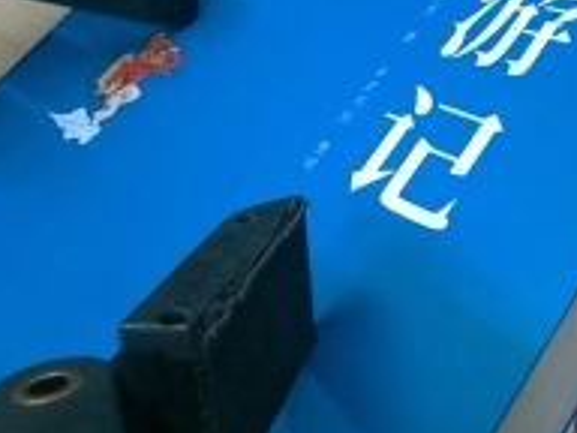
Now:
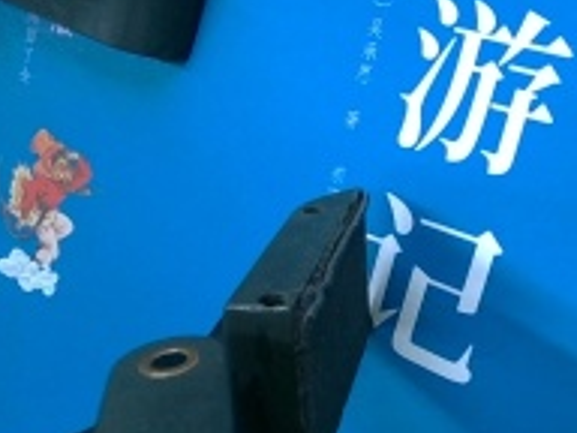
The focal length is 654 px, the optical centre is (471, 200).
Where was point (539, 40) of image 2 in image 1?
moved
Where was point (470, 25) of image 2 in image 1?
moved
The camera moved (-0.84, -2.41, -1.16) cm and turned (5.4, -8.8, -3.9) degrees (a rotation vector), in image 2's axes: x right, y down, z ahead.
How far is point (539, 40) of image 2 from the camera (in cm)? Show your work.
In image 1: it moved, so can't triangulate
Estimated depth ≈ 9.1 cm
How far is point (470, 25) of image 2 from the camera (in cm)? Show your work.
In image 1: it moved, so can't triangulate
Estimated depth ≈ 9.5 cm
